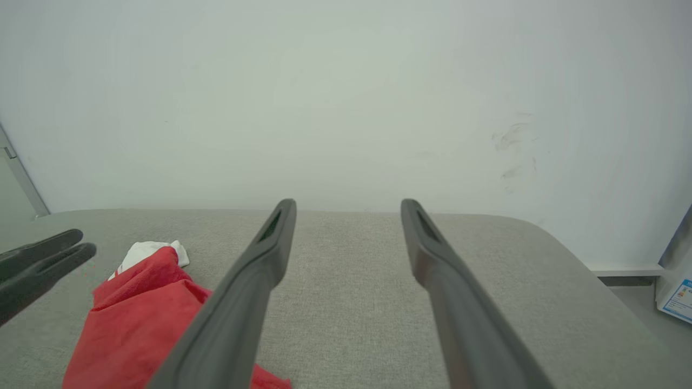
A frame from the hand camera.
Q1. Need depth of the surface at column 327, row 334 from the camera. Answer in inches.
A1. 10.9 inches.

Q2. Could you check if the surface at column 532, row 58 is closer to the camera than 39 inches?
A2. Yes.

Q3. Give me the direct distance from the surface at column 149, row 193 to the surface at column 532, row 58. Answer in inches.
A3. 41.0 inches.

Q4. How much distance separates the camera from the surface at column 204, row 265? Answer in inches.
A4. 14.8 inches.

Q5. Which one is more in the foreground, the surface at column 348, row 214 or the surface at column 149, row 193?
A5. The surface at column 348, row 214.

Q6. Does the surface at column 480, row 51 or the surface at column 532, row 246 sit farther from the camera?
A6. The surface at column 480, row 51.

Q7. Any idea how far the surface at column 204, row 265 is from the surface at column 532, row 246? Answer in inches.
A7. 20.3 inches.

